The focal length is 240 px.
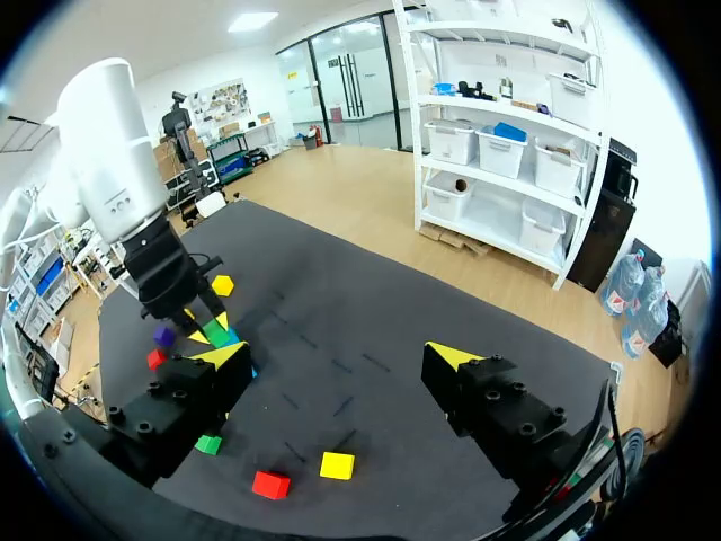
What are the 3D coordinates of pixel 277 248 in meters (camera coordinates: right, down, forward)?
(-0.152, -0.030, 0.532)

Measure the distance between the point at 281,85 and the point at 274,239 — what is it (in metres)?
4.873

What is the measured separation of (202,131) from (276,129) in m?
1.563

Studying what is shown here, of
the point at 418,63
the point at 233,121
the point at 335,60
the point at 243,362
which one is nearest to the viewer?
the point at 243,362

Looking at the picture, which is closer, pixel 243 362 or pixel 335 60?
pixel 243 362

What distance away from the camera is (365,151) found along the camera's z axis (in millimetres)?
3446

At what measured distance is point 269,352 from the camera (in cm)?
33.3

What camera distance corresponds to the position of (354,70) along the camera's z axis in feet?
9.229

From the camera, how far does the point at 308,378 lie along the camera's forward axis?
0.967 ft

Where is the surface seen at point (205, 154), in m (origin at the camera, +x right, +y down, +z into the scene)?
(-2.204, -1.700, 3.048)

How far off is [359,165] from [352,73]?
166.7 centimetres

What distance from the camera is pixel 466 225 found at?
1.409m

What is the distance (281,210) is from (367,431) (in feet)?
7.717

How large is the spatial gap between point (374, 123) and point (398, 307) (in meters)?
3.789

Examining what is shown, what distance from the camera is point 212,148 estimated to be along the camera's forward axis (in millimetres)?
3265

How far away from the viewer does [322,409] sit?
25.7 cm

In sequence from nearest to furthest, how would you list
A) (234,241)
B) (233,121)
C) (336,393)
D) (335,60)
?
(336,393) → (234,241) → (335,60) → (233,121)

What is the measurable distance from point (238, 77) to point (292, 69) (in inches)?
42.37

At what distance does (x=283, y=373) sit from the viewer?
303mm

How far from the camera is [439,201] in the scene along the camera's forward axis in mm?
1456

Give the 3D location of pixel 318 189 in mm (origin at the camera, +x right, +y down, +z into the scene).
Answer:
(-290, -806, 2580)

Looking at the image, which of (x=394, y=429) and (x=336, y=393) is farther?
(x=336, y=393)
